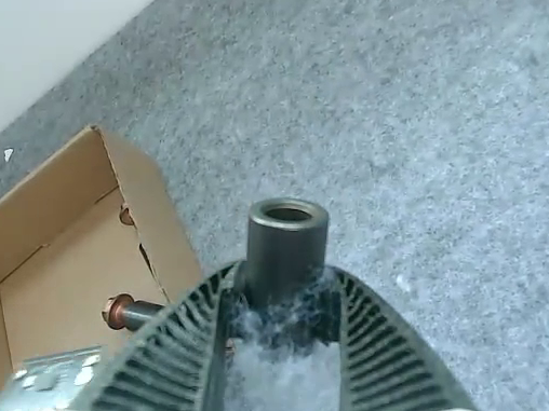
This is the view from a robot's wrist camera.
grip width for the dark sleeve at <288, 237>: 2 cm
